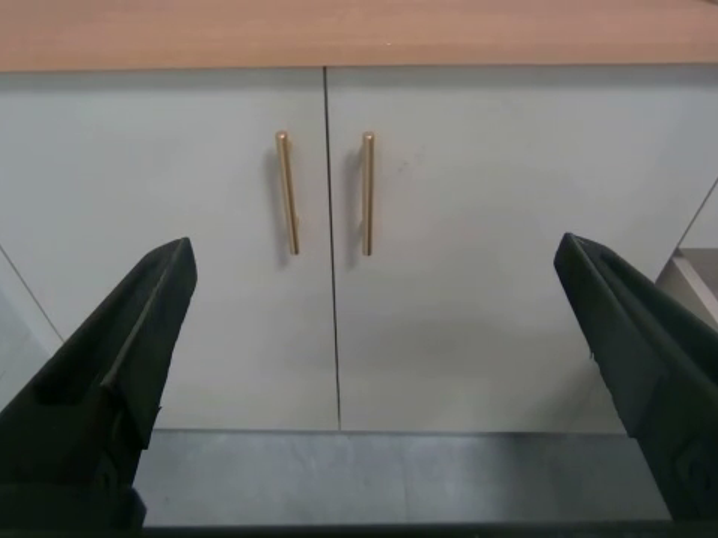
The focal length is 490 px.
[request] Where along the depth axis is the spot at pixel (437, 59), counting from the camera? (Unit: cm)
[reply] About 40.3 cm.
[request] How far into the scene is the spot at pixel (356, 414), counting from the camera? (Unit: cm)
[reply] About 86.2 cm.
[request] How far is the spot at pixel (26, 96) from me, looking through this camera? (Unit: cm)
[reply] About 43.2 cm.
[request] Determine the distance from the spot at pixel (477, 76) to the spot at pixel (356, 414). (Unit: cm)
[reply] About 61.2 cm.
[request] The spot at pixel (26, 96) and the spot at pixel (320, 69): distance? (Unit: cm)
[reply] About 26.7 cm.
[request] How far off is the spot at pixel (645, 138) from whoever took this picture? (Unit: cm)
[reply] About 48.7 cm.
[request] Tell me the distance between the spot at pixel (645, 138) and the spot at pixel (421, 73). (Unit: cm)
[reply] About 23.6 cm.
